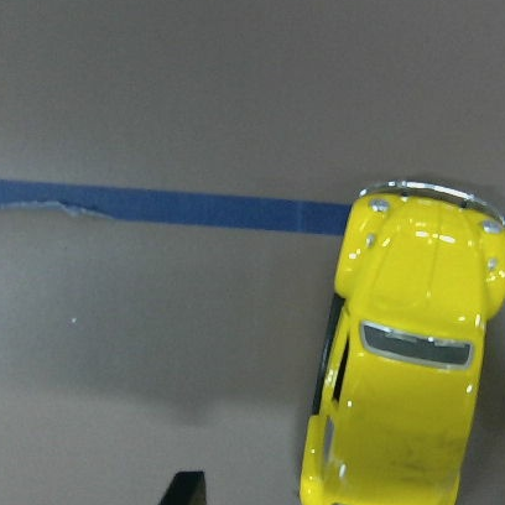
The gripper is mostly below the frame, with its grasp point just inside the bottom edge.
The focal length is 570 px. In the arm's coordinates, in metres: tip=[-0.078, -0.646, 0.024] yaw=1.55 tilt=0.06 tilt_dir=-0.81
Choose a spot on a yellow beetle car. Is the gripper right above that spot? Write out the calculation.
Yellow beetle car: at (427, 250)
Where the gripper would land: (372, 486)
Offset right in the image ≈ 0.015 m
Offset up in the image ≈ 0.065 m
Image right, in the arm's axes = (cos(yaw), sin(yaw)) = (cos(1.55), sin(1.55)) = (0.021, 1.000)
Image up, in the arm's axes = (-sin(yaw), cos(yaw)) = (-1.000, 0.021)
Move = offset right × image right + offset up × image up = 0.015 × (0.021, 1.000) + 0.065 × (-1.000, 0.021) = (-0.065, 0.016) m
Target = tip + move = (-0.078, -0.646) + (-0.065, 0.016) = (-0.143, -0.630) m
Length of the move = √((-0.065)² + 0.016²) = 0.067 m
Lined up (within 0.02 m)? 0.067 ≥ 0.02, so no
